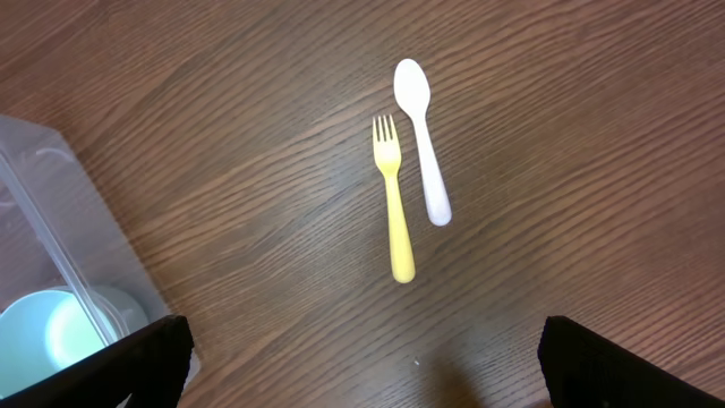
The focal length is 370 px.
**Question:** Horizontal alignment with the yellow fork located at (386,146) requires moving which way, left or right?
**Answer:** From what I can see, right.

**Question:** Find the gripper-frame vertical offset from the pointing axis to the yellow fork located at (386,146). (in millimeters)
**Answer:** Move 27 mm down.

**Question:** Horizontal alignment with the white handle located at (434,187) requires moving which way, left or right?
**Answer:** From what I can see, right.

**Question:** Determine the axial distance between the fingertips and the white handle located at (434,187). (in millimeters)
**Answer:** About 254 mm along the axis.

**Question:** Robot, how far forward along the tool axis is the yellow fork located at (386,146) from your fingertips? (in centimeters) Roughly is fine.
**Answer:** It's 27 cm.

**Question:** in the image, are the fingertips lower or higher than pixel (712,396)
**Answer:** The fingertips are higher in the image.

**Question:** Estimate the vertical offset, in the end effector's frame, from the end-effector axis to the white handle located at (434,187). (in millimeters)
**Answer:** It's 62 mm down.

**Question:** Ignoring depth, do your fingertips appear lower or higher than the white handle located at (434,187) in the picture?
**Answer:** The fingertips are lower in the picture.

